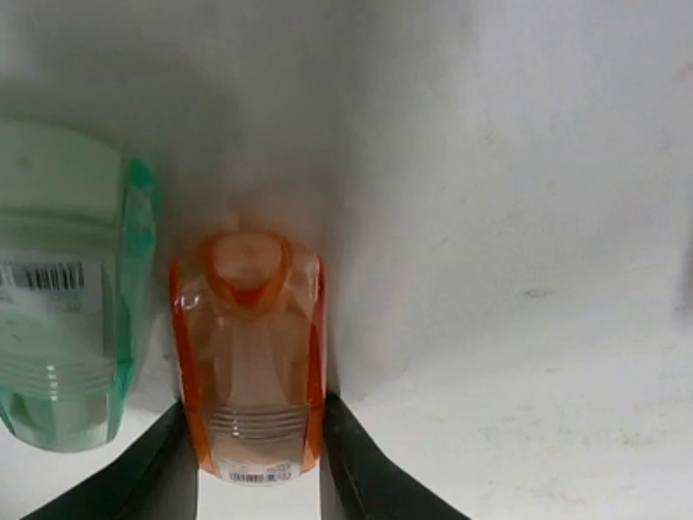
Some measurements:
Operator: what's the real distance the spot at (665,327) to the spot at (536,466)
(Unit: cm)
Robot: ~8.7 centimetres.
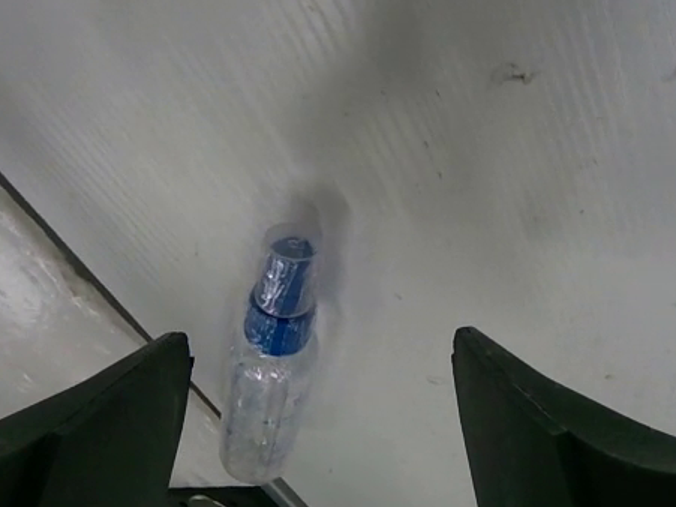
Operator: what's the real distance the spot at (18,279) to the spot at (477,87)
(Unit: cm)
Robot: ~21.2 centimetres.
